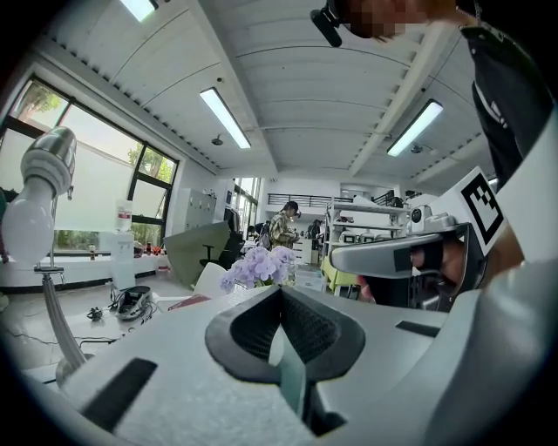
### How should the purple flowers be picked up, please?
Gently by the stems, without squeezing the petals.

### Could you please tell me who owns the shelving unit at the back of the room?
I can't tell from the photo.

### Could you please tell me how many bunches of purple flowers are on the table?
There is one bunch of purple flowers.

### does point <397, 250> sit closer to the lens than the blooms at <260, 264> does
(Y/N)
Y

